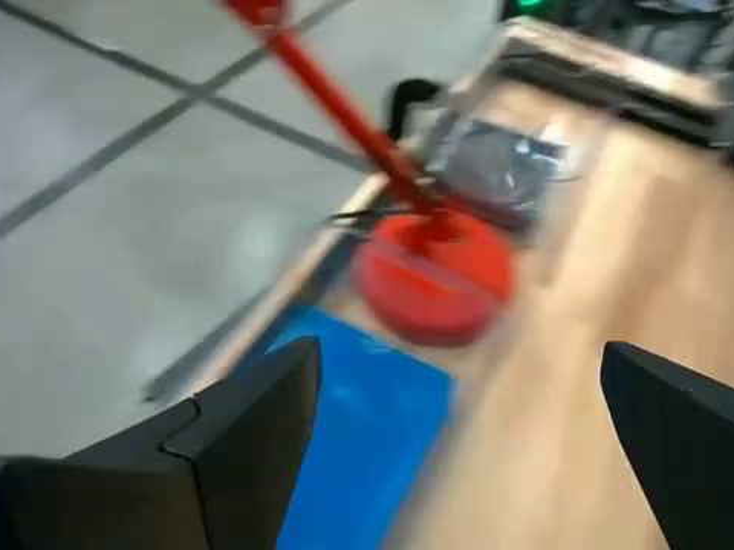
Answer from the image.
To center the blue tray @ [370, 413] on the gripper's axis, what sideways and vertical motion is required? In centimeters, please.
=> Left: 5.4 centimeters; down: 16.8 centimeters
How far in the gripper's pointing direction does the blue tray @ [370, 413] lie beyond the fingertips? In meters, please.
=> 0.223 meters
